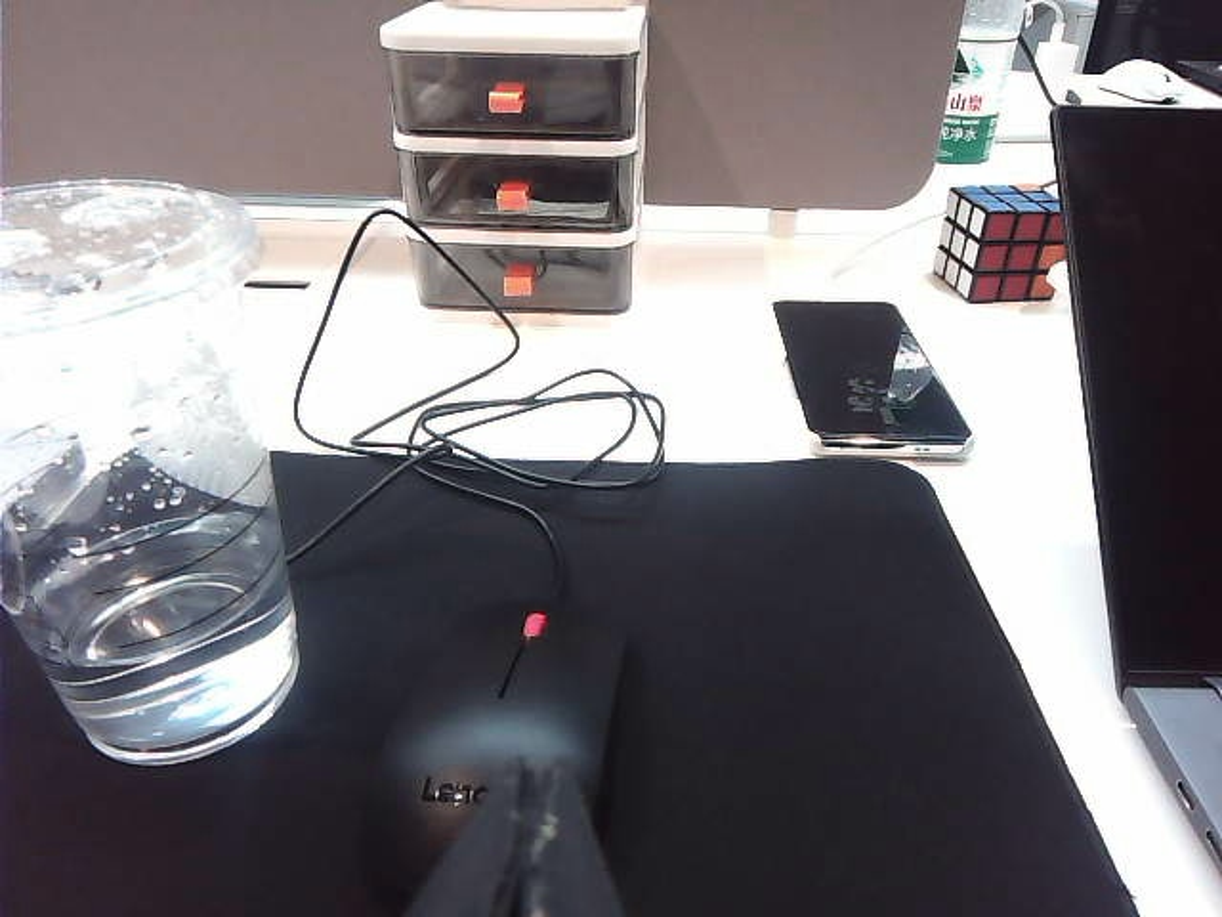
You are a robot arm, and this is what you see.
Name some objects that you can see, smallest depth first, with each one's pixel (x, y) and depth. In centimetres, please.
1. clear plastic cup: [142, 553], 21.7 cm
2. black computer mouse: [505, 688], 24.6 cm
3. laptop: [1140, 188], 26.7 cm
4. black mouse pad: [823, 709], 27.2 cm
5. black smartphone: [863, 384], 44.2 cm
6. small drawer organizer: [518, 132], 46.3 cm
7. Rubik's cube: [997, 243], 53.0 cm
8. gray desk divider: [781, 104], 59.9 cm
9. plastic water bottle: [990, 29], 67.7 cm

